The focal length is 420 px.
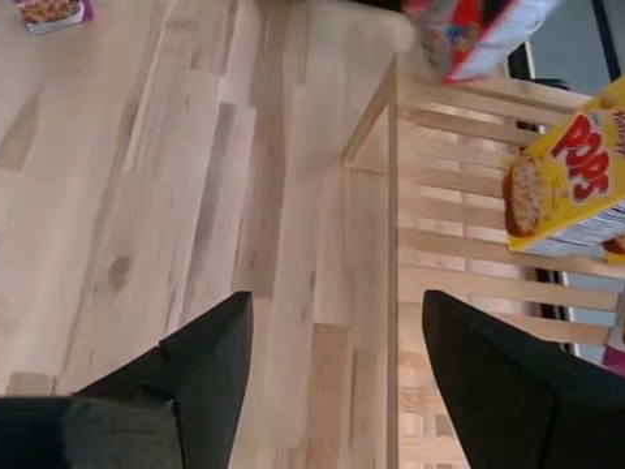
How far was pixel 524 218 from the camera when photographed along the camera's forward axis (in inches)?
11.95

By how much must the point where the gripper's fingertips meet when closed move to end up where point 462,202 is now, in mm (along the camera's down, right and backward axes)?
(-43, 107, -216)

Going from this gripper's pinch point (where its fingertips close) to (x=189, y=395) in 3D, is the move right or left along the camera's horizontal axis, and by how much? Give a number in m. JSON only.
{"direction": "left", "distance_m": 0.026}

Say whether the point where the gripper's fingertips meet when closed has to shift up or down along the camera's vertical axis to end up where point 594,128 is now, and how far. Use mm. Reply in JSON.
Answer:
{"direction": "up", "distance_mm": 83}

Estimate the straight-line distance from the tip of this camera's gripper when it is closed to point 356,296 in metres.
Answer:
0.354

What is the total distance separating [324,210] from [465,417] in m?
0.406

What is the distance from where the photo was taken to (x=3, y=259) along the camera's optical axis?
0.388 m

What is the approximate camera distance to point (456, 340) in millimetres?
88

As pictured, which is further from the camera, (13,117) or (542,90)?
(13,117)

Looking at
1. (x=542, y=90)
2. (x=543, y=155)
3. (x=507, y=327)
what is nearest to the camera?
(x=507, y=327)

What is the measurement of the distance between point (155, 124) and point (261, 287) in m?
0.222

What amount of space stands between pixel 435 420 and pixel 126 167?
1.255ft

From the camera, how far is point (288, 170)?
49.4cm

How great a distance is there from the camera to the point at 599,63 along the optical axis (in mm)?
2007

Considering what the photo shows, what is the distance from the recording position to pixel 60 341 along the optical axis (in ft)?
1.230

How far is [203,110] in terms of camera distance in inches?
19.54

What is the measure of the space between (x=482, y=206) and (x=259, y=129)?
280mm

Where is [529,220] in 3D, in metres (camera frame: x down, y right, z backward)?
(-0.010, 0.152, -0.299)

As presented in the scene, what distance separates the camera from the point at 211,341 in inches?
2.90

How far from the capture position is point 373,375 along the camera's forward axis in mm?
432

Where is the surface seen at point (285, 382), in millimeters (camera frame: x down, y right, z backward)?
(143, -26, -409)

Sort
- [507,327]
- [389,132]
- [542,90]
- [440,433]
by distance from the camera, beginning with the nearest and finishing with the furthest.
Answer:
[507,327] < [440,433] < [389,132] < [542,90]

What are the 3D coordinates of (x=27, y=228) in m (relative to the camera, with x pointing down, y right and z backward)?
(-0.006, -0.278, -0.403)

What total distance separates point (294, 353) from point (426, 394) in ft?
0.593

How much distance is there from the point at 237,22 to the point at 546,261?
469 millimetres

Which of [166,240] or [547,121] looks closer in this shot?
[547,121]

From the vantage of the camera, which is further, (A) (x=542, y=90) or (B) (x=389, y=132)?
(A) (x=542, y=90)
